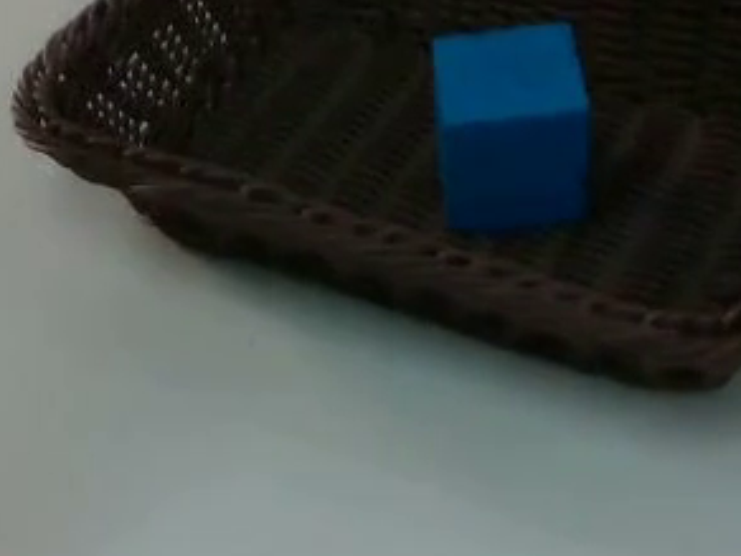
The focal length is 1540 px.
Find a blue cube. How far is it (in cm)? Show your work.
Location: (511, 97)
Edges: (503, 28), (523, 226)
Span in the image = √((523 - 503)² + (226 - 28)²) = 199 px
Real span ≈ 6.9 cm
Distance from the camera = focal length × real span / span in the image = 1540 × 6.9 / 199 = 53.4 cm
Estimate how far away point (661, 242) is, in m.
0.541
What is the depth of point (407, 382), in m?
0.528
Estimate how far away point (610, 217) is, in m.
0.553
